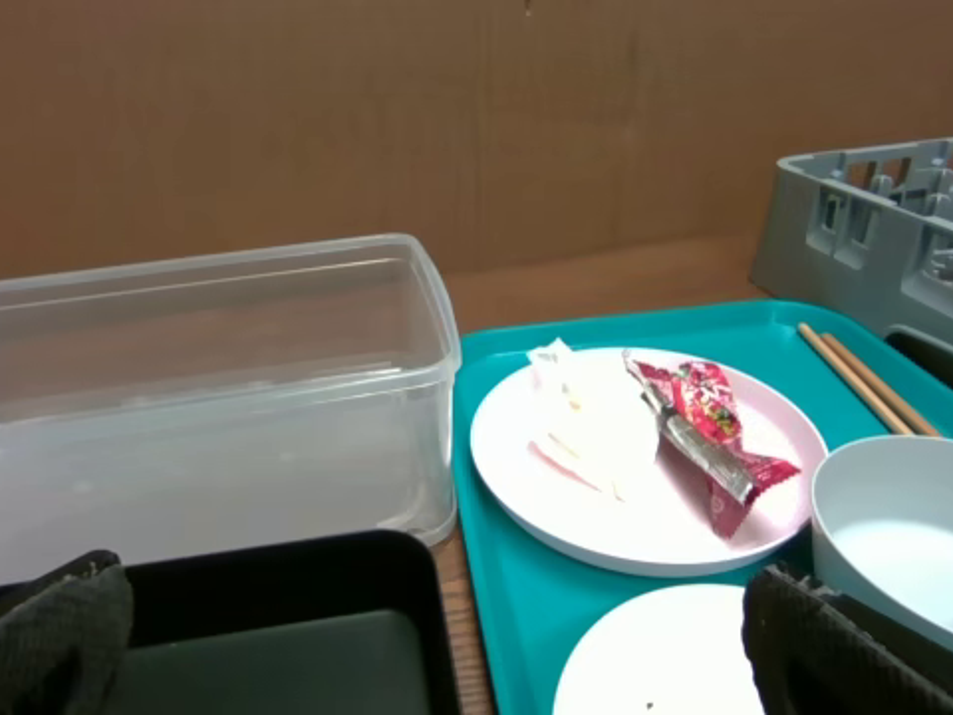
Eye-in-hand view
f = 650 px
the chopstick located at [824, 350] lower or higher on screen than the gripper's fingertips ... higher
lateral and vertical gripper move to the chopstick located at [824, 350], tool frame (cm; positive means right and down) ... [26.6, 11.8]
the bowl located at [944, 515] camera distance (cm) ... 29.7
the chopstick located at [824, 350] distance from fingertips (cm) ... 44.0
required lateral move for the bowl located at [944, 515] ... right
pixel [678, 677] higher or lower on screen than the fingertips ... lower
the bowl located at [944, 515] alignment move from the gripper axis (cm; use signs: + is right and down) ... [23.5, 12.4]
